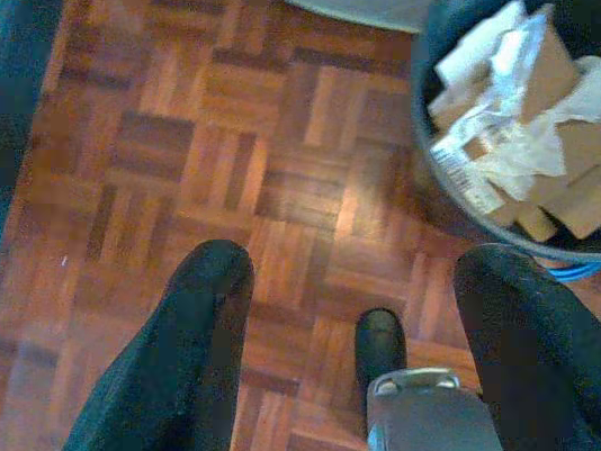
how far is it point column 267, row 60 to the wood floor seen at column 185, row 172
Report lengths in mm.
211
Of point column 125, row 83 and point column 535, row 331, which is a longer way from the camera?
point column 125, row 83
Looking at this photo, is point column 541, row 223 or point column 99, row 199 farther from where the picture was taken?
point column 99, row 199
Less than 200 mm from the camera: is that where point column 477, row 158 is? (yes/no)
no
